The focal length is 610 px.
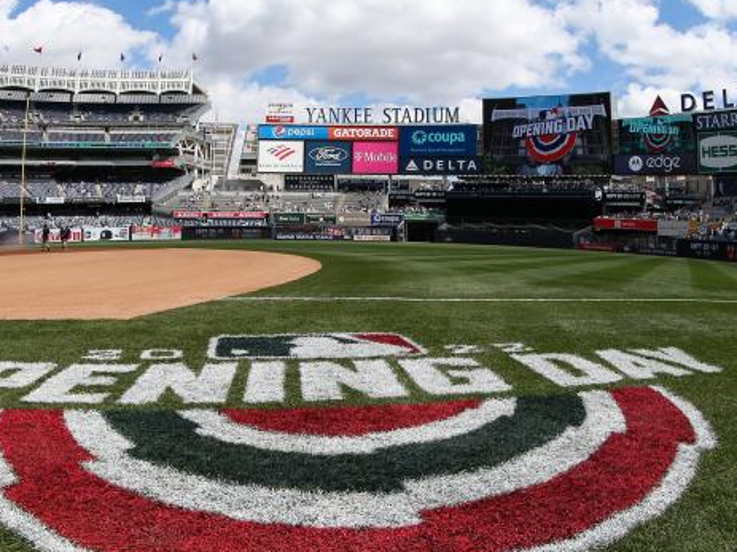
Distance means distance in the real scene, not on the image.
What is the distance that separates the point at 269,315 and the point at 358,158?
6214 centimetres

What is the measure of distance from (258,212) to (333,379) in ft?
207

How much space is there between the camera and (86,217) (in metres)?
70.2

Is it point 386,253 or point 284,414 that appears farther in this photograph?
point 386,253

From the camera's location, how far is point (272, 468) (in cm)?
480

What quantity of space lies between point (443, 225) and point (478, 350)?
56855mm

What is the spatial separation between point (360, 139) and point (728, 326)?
209 feet

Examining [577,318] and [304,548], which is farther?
[577,318]

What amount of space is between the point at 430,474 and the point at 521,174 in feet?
205

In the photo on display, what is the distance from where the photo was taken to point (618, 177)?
68879mm

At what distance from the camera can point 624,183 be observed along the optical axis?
68.1m

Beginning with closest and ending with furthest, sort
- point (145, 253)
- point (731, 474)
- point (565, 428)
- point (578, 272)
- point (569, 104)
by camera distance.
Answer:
point (731, 474)
point (565, 428)
point (578, 272)
point (145, 253)
point (569, 104)

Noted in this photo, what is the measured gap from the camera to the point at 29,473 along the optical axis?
451cm

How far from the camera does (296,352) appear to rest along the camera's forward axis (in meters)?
8.72

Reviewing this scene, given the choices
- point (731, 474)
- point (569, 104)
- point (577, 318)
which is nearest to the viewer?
point (731, 474)

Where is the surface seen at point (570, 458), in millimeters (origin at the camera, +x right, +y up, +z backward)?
(1680, -1534, -5196)

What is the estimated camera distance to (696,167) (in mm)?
59374

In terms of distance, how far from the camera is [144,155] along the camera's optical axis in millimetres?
77894

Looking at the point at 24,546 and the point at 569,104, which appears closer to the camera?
the point at 24,546

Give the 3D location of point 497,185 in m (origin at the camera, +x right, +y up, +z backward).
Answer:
(13.34, 9.45, -64.97)

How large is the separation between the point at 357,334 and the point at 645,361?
421 cm

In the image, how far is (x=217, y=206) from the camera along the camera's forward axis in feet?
246

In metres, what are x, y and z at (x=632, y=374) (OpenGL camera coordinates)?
(3.29, -1.24, -7.87)
